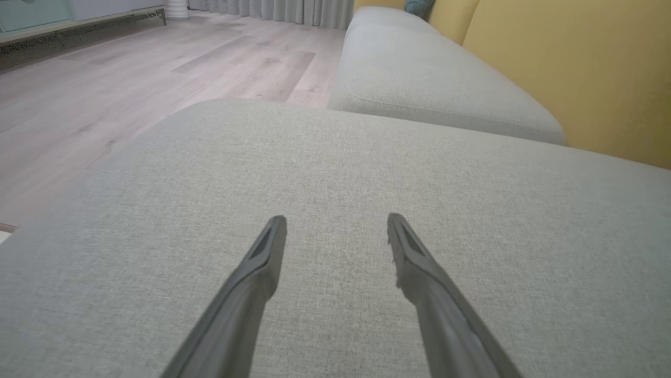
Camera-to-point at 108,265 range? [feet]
0.6 feet

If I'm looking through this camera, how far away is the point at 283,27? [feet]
9.2 feet

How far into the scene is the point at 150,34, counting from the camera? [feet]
6.6 feet

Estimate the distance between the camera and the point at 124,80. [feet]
4.3 feet

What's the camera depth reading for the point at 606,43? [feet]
1.8 feet

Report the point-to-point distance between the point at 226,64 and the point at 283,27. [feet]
5.1 feet

